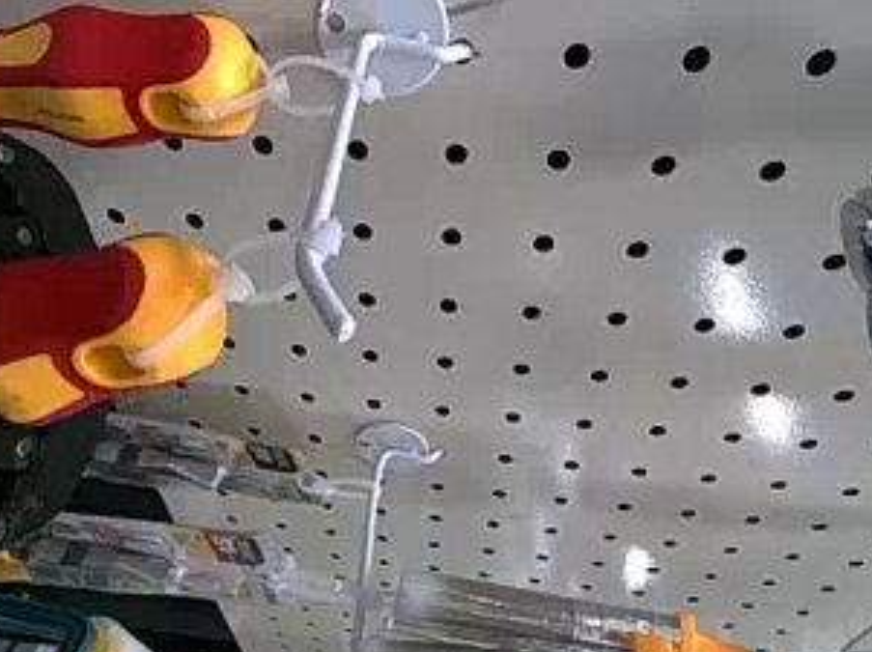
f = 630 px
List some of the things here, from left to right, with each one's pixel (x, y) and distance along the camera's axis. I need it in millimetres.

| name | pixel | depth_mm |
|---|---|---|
| packaged tool | [140, 450] | 273 |
| white metal hook | [320, 241] | 104 |

